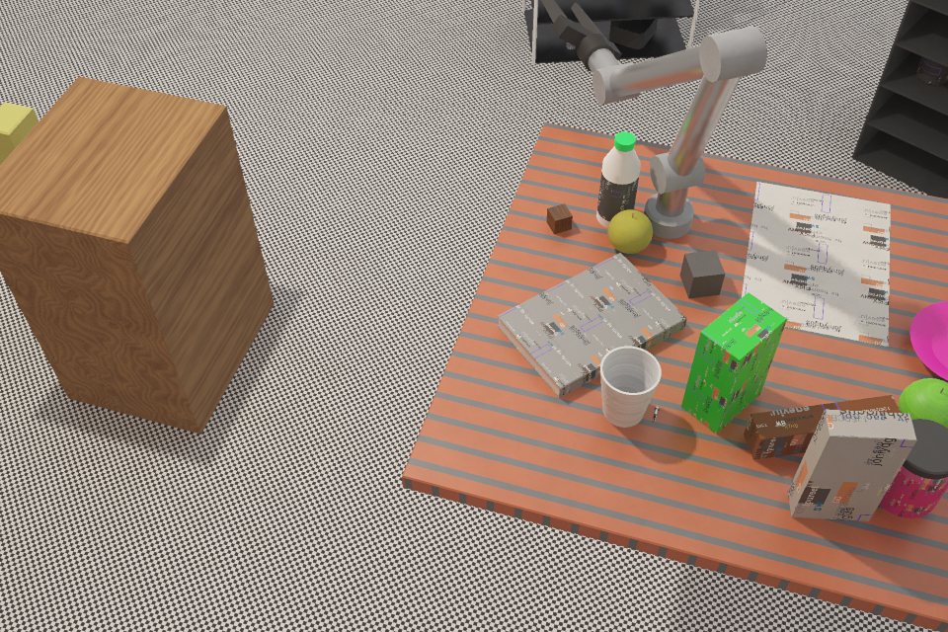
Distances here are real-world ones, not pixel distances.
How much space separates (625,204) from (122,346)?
1188 millimetres

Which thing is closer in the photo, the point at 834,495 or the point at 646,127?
the point at 834,495

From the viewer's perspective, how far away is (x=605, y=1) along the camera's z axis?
3251 millimetres

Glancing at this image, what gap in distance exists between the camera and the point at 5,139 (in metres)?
2.327

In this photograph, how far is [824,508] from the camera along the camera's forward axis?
1.267 metres

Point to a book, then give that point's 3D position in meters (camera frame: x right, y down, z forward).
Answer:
[590,322], at (0.165, 0.009, 1.462)

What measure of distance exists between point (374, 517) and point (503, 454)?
984 mm

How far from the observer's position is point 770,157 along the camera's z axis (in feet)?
9.861

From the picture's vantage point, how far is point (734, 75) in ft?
4.193

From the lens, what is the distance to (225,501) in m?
2.293

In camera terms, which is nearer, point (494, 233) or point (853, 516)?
point (853, 516)

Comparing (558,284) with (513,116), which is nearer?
(558,284)

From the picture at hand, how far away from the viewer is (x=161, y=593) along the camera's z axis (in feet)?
7.067

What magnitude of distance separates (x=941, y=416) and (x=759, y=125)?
76.27 inches

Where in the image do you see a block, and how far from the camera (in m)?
(559, 218), 1.586 m

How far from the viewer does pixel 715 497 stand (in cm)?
130.8

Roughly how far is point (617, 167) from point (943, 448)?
592 millimetres

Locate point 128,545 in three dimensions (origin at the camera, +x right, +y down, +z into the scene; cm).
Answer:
(-74.6, 49.6, 222.5)

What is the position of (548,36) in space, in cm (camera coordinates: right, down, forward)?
(24.5, -92.0, 338.2)
